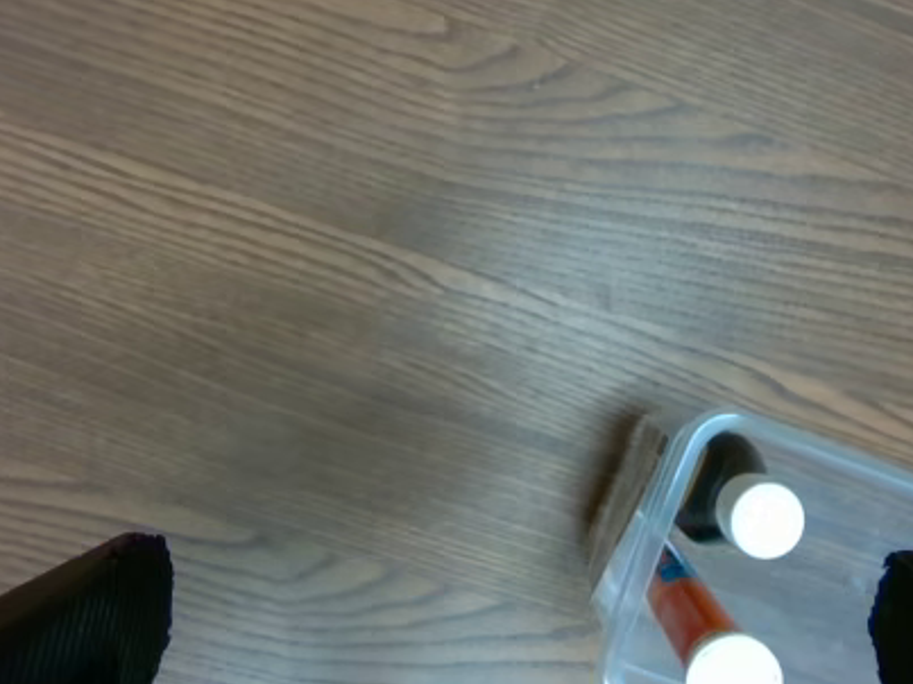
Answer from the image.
To be level with the container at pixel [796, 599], the gripper must still advance 224mm.
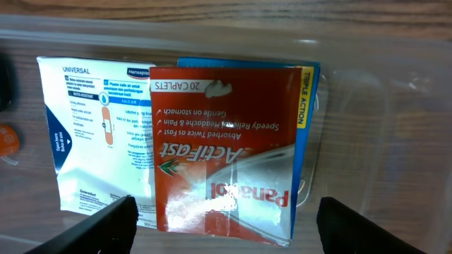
To be level with the red packet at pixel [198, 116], the gripper must still advance 36mm.
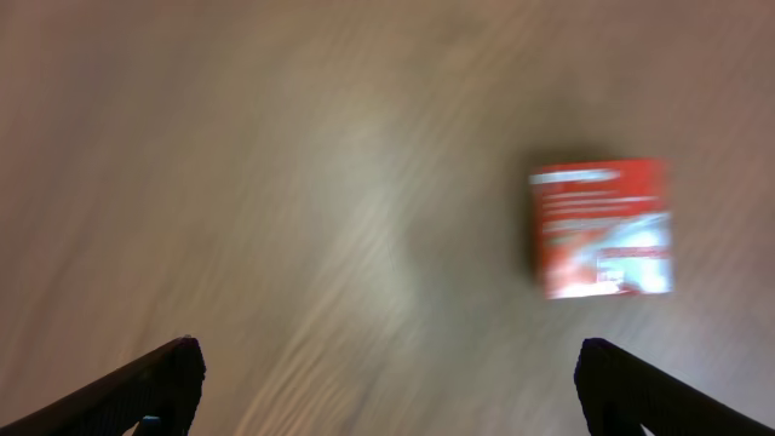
To be level with the red packet, the gripper must still advance 154mm.
